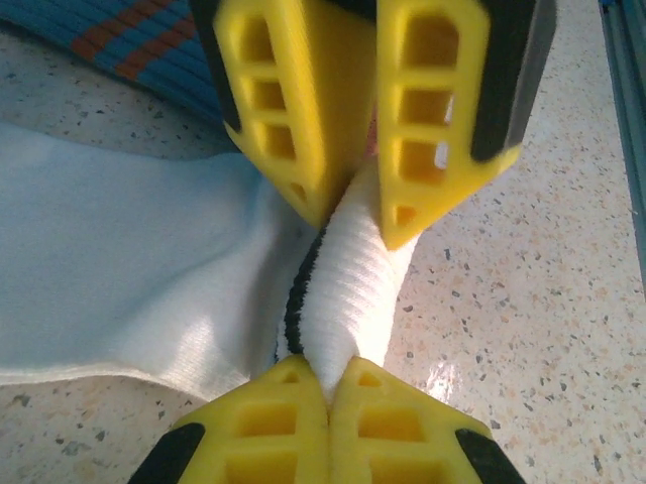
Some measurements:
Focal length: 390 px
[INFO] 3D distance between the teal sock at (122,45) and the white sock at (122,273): 101 mm
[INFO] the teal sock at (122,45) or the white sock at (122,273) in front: the white sock
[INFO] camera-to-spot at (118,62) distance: 157 mm
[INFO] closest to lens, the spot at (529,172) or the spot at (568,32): the spot at (529,172)
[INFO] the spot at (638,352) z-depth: 161 mm
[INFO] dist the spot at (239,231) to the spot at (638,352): 168 mm
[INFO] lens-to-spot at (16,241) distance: 116 mm
